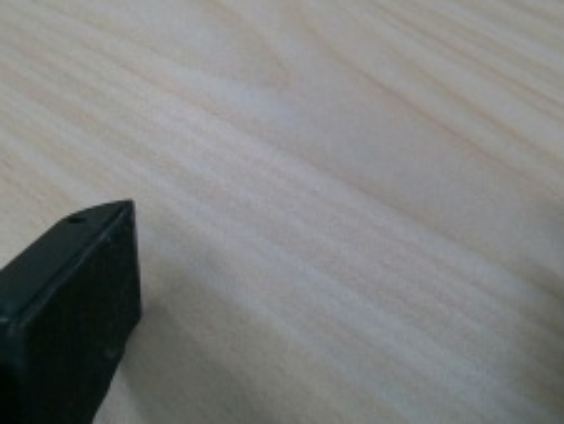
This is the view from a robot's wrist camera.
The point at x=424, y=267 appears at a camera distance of 10.7 centimetres.
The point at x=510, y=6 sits 13.6 centimetres from the camera.
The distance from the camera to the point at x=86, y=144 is 12.2 centimetres.
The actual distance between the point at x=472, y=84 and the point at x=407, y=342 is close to 6.4 centimetres.
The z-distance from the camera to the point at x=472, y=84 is 12.6 centimetres.
